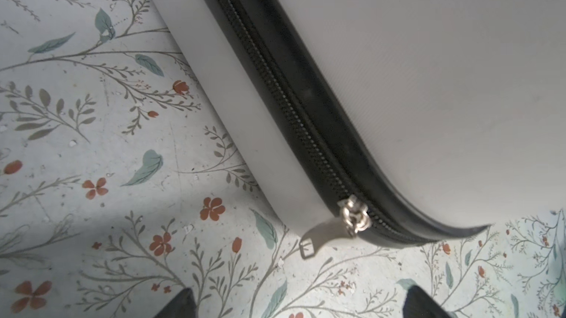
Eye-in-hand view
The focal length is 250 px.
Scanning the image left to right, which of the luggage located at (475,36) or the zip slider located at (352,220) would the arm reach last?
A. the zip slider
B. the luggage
B.
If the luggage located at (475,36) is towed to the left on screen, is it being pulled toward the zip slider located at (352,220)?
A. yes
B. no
A.
